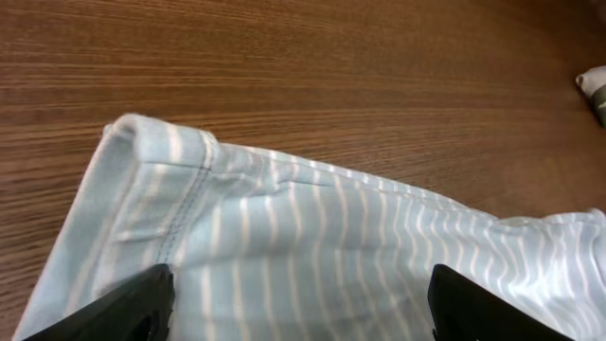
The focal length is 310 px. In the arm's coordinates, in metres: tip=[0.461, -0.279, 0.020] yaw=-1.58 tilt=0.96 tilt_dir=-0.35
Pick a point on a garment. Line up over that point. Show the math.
Garment: at (301, 242)
Where the gripper would land: (272, 285)
Gap right in the picture ≈ 0.010 m
Gap up in the picture ≈ 0.016 m
Picture right, in the arm's axes = (cos(yaw), sin(yaw)) = (cos(-1.58), sin(-1.58)) = (-0.009, -1.000)
Picture up, in the arm's axes = (-sin(yaw), cos(yaw)) = (1.000, -0.009)
Move = gap right * picture right + gap up * picture up = 0.010 * (-0.009, -1.000) + 0.016 * (1.000, -0.009) = (0.016, -0.010) m
Target = tip + move = (0.461, -0.279) + (0.016, -0.010) = (0.477, -0.289) m
Distance to move = sqrt(0.016^2 + (-0.010)^2) = 0.019 m
Lined up before the move (within 0.02 m)? 0.019 < 0.02, so yes
